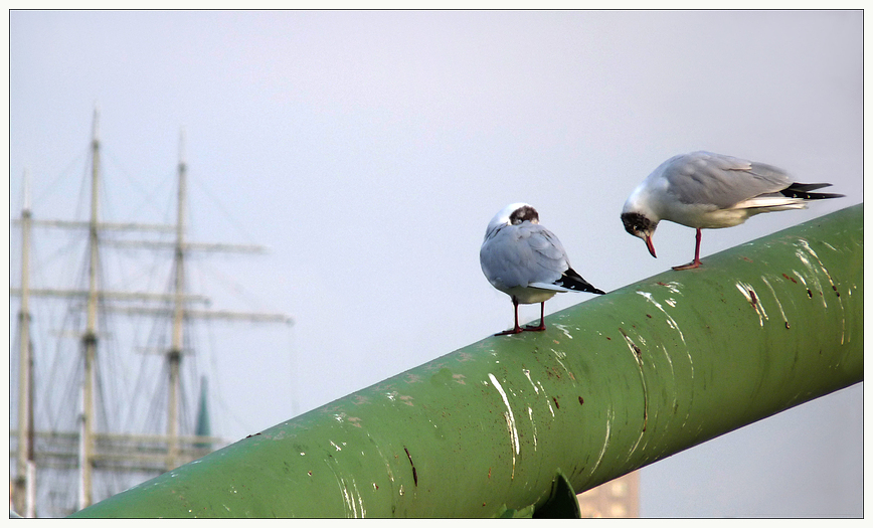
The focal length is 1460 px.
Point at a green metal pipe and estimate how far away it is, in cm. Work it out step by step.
Pixel: (557, 398)
Edge pixels: (80, 513), (859, 302)
Size in the image = sqrt((859 - 80)^2 + (513 - 302)^2) = 807 px
Real size ≈ 118.0 cm
Distance = focal length * real size / size in the image = 1460 * 118.0 / 807 = 213.5 cm
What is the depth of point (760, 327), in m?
2.284
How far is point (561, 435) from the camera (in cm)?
209.8
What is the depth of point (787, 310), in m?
2.322
